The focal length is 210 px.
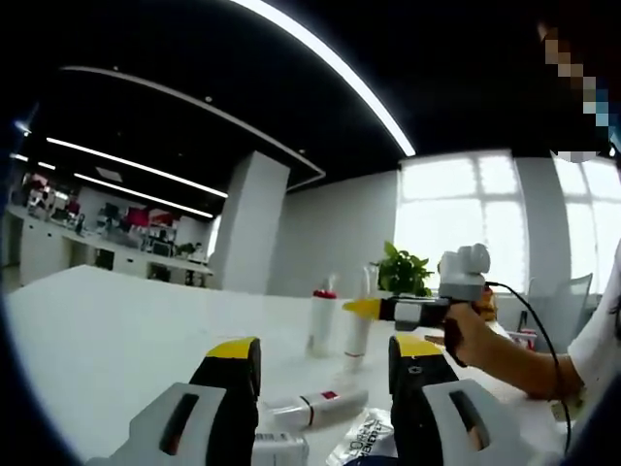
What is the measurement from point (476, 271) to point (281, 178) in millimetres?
3274

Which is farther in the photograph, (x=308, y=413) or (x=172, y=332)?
(x=172, y=332)

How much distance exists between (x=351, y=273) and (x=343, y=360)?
2526 millimetres

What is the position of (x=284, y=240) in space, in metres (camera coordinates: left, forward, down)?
(0.716, 4.113, -0.090)

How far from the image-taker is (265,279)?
116.98 inches

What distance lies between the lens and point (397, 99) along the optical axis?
1.712 metres

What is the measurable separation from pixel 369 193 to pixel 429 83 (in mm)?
1826

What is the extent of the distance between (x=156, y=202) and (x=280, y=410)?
5643 mm

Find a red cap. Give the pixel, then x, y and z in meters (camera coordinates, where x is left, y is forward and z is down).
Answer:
(324, 294), at (-0.008, 0.381, 0.094)

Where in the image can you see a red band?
[311,409]

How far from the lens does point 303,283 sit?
3.459m

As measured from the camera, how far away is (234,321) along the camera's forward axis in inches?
19.14

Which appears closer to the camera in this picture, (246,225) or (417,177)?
(417,177)

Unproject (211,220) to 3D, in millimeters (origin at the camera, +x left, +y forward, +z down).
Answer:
(2835, 4778, -620)

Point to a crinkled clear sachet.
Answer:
(361, 442)

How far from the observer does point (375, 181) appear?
2911mm

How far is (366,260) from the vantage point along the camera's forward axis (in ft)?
8.971

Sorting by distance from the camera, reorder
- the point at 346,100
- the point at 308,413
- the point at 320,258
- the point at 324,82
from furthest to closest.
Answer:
the point at 320,258 > the point at 346,100 > the point at 324,82 > the point at 308,413

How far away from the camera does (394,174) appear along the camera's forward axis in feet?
8.853

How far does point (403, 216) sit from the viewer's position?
2.504m
